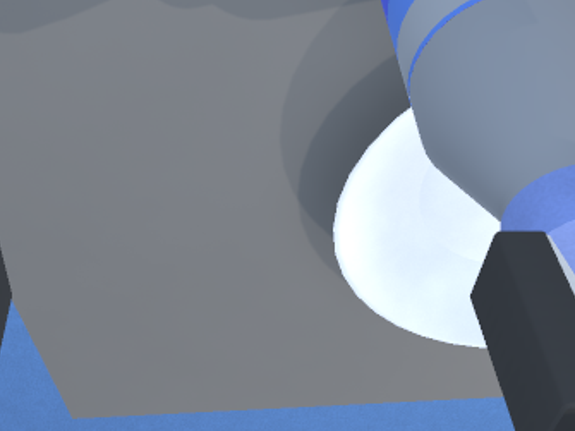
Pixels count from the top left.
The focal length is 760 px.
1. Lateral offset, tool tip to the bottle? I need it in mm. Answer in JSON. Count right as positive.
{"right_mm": 60}
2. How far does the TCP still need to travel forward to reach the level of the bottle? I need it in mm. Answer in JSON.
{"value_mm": 39}
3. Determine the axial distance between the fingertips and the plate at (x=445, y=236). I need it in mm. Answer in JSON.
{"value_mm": 148}
